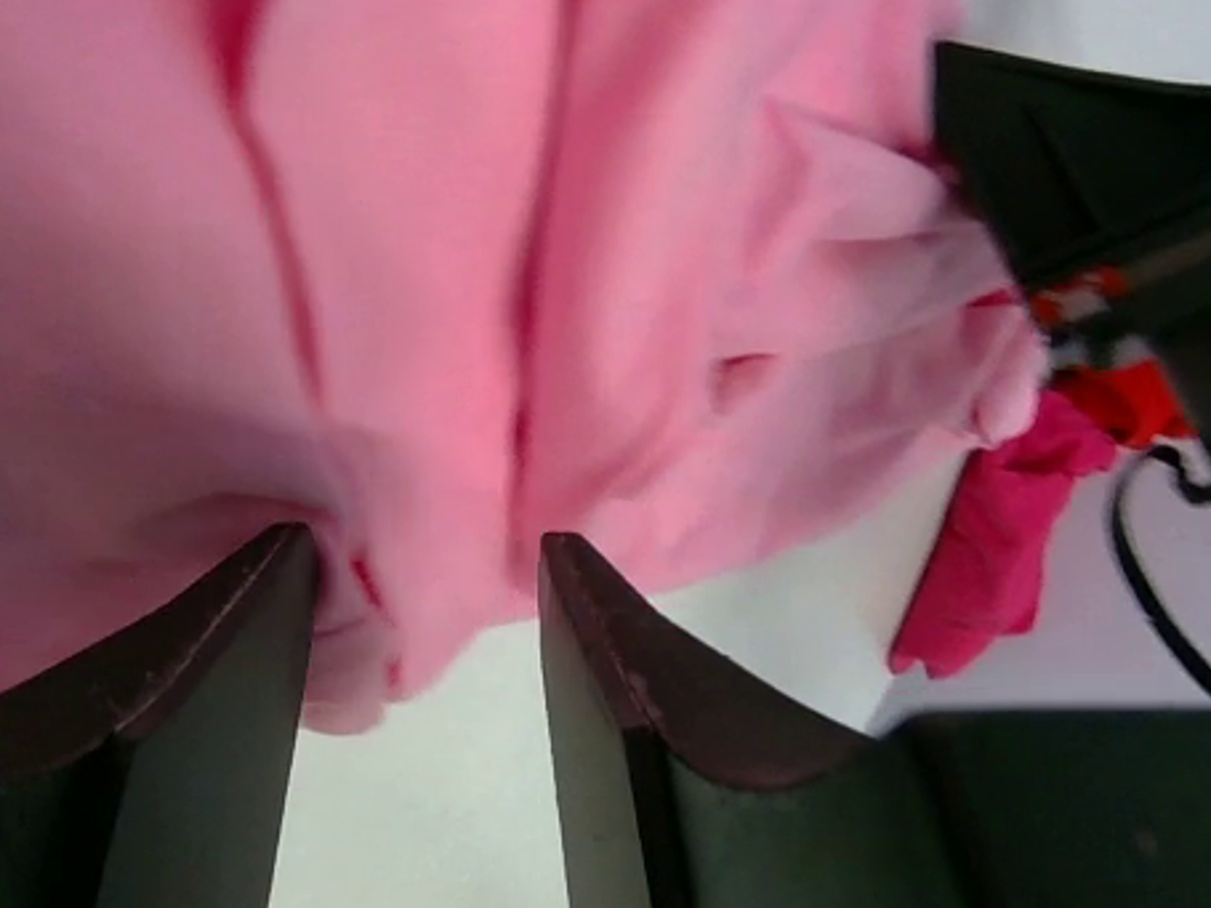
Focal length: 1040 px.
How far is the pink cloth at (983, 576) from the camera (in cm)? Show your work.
True span ≈ 18.8 cm
Edges: (933, 677), (1070, 404)
Apparent span = sqrt((1070 - 933)^2 + (677 - 404)^2) = 305 px
Distance from the camera = focal length * true span / apparent span = 1040 * 18.8 / 305 = 64.1 cm
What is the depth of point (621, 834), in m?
0.083
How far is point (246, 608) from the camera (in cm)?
11.1
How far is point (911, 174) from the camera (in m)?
0.274
